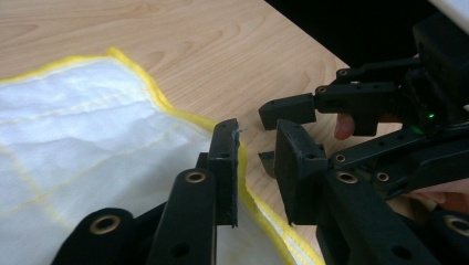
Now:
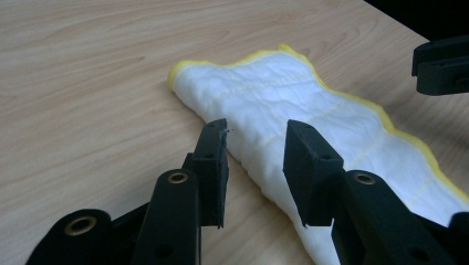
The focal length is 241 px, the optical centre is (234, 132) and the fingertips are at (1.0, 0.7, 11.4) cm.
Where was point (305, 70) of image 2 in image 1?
[135, 85]
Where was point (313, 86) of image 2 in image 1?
[138, 110]
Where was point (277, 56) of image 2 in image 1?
[93, 67]
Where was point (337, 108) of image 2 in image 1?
[163, 138]
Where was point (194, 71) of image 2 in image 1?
out of view
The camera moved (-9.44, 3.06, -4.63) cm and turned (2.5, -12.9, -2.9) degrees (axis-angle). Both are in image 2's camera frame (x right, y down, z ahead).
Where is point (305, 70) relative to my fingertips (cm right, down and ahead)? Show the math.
Match in image 1: (135, 85)
Lens distortion: small
Without the rotation = (135, 85) rotated by (-2.5, 12.9, 2.9) degrees = (196, 95)
Shift in x = 196 - 305 = -109 px
Pixels from centre = 196 - 234 = -38 px
Depth = (focal length × move right - pixels from centre × move ahead) / shift = (241 × (-9.44) - (-38) × (-4.63)) / (-109) = (-2275.04 - 175.94) / (-109) = -2450.98 / (-109) = 22.5 cm
Right of the camera = (x - centre x) × depth / focal length = (305 - 234) × 22.5 / 241 = 6.6 cm
Down from the camera = (y - centre y) × depth / focal length = (70 - 132) × 22.5 / 241 = -5.8 cm
From the fingertips = (right, down, depth) - fingertips = (6.6, -5.8, 22.5) - (1.0, 0.7, 11.4) = (5.6, -6.5, 11.1) cm
Would closing now pinch that exact spot? no
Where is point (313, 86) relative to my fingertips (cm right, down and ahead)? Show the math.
Match in image 1: (138, 110)
Lens distortion: small
Without the rotation = (138, 110) rotated by (-2.5, 12.9, 2.9) degrees = (198, 118)
Shift in x = 198 - 313 = -115 px
Pixels from centre = 198 - 234 = -36 px
Depth = (focal length × move right - pixels from centre × move ahead) / shift = (241 × (-9.44) - (-36) × (-4.63)) / (-115) = (-2275.04 - 166.68) / (-115) = -2441.72 / (-115) = 21.2 cm
Right of the camera = (x - centre x) × depth / focal length = (313 - 234) × 21.2 / 241 = 6.9 cm
Down from the camera = (y - centre y) × depth / focal length = (86 - 132) × 21.2 / 241 = -4.0 cm
From the fingertips = (right, down, depth) - fingertips = (6.9, -4.0, 21.2) - (1.0, 0.7, 11.4) = (5.9, -4.7, 9.8) cm
Would closing now pinch that exact spot? no
